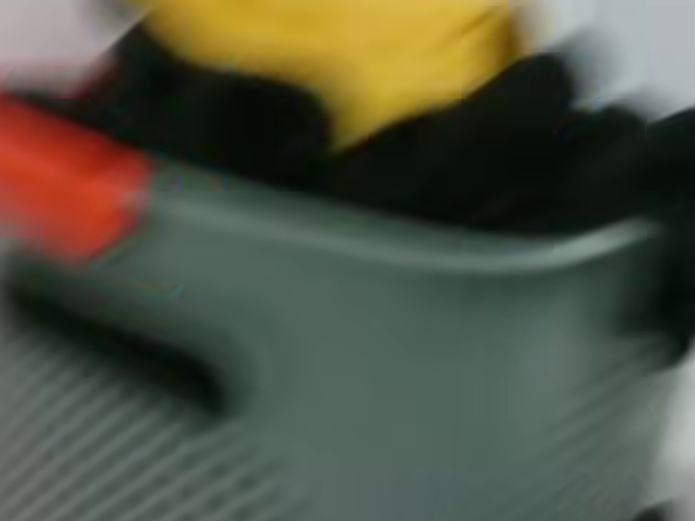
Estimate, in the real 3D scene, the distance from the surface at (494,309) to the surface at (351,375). 3.9 centimetres
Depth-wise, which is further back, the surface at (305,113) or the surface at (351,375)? The surface at (305,113)
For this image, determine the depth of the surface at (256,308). 22.9 centimetres
